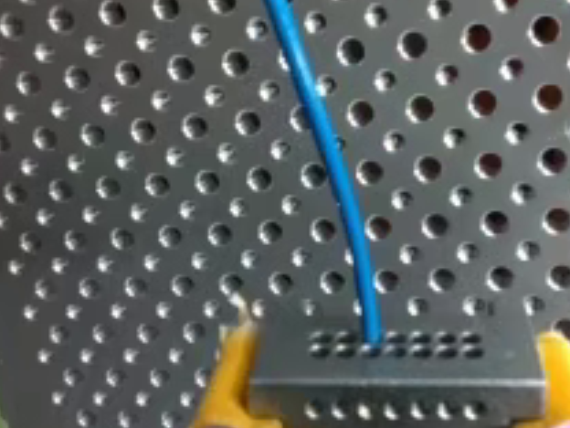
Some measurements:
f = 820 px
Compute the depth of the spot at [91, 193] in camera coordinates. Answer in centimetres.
The depth is 32 cm.

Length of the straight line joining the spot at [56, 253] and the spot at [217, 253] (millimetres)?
Around 68 mm, point to point.

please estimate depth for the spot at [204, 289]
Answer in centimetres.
It's roughly 32 cm from the lens.

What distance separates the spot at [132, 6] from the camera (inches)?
About 11 in.

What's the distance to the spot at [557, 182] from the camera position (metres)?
Roughly 0.25 m.

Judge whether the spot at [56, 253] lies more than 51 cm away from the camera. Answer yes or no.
No

